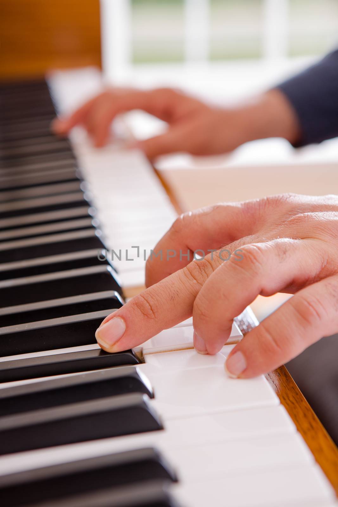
The real-world width of the white piano key near (238, 456) is close to 0.02 m.
The camera's distance to the white piano key near (238, 456) comes out to 0.27 m.
